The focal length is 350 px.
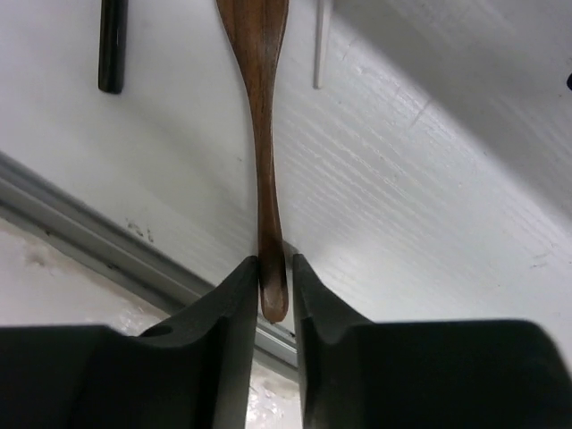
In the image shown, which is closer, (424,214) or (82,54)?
(82,54)

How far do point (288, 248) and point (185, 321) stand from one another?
7.4 centimetres

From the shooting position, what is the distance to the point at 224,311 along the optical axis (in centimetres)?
8.6

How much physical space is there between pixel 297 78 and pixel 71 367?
112 millimetres

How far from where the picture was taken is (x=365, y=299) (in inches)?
6.30

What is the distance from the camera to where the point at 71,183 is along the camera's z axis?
13.6cm

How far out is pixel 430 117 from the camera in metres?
0.128

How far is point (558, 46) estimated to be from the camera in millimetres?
119

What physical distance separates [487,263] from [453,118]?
2.64 inches

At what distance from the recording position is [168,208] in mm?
141

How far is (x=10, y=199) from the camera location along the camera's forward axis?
0.140 metres

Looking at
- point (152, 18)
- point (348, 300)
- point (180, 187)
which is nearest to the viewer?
point (152, 18)

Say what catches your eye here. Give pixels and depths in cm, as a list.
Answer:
- metal rail (80, 238): 14.7 cm
- slim copper-brown utensil handle (259, 134): 12.6 cm

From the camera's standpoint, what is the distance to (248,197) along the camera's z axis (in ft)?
0.458

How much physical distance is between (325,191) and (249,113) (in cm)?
4.1

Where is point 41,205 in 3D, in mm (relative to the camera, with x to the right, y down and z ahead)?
(-99, -5, 140)

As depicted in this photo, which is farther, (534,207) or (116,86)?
(534,207)

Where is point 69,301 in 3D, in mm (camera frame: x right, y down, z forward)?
(-98, 38, 157)
